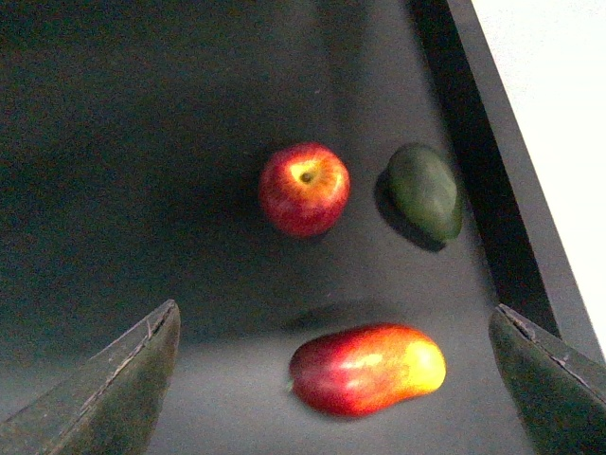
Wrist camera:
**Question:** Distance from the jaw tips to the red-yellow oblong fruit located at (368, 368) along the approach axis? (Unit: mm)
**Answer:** 113

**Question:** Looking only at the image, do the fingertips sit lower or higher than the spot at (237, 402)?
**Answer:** higher

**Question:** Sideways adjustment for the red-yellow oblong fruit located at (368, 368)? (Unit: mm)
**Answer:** right: 40

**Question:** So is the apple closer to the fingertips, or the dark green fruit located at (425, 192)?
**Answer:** apple

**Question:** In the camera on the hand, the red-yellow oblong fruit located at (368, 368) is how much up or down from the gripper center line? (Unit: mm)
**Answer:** down: 154

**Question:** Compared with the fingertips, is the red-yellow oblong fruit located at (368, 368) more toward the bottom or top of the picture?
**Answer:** bottom

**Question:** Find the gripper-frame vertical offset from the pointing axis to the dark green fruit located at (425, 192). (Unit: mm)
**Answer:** down: 68

